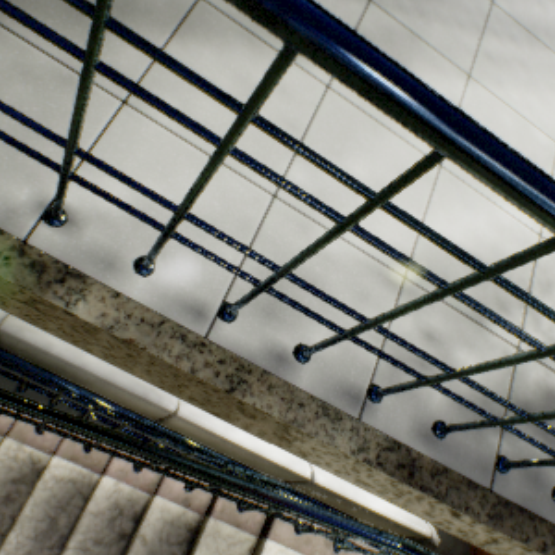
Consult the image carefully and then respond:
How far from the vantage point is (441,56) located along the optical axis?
2.32 meters

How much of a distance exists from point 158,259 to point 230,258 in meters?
0.20

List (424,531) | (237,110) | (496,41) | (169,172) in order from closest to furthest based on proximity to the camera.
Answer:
(237,110) → (169,172) → (496,41) → (424,531)

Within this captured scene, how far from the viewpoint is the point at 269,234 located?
1751 millimetres

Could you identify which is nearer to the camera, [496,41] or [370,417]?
[370,417]

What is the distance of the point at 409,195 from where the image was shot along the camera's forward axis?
2025 mm

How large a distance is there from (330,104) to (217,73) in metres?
0.40

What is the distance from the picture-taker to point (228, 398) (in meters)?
1.60

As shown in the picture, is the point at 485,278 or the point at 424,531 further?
the point at 424,531

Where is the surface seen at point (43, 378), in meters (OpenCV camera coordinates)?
(-1.44, 0.62, 3.76)

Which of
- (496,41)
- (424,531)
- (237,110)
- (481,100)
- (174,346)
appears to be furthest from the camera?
(424,531)

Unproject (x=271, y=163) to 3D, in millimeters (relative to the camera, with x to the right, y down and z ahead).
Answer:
(-15, -352, 1829)

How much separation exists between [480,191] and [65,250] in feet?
4.84

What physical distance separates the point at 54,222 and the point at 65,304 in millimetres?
208

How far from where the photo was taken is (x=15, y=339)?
145 inches

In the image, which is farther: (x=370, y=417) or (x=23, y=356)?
(x=23, y=356)

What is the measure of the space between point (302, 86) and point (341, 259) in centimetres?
62

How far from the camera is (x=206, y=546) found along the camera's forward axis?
3257 millimetres

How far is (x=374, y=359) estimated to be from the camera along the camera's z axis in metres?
1.77

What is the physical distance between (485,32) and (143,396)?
285 cm

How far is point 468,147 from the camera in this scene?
0.77 m

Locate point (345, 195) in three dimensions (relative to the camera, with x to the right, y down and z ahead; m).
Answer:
(0.22, -0.27, 1.91)

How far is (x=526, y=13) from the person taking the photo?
8.74ft
